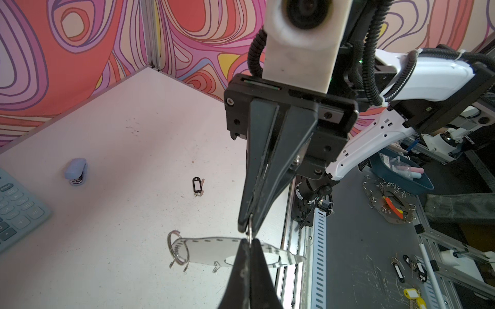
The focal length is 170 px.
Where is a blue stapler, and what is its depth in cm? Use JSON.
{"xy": [76, 171], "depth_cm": 40.0}
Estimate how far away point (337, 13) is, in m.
0.084
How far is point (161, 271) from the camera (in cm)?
36.6
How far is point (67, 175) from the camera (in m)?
0.392
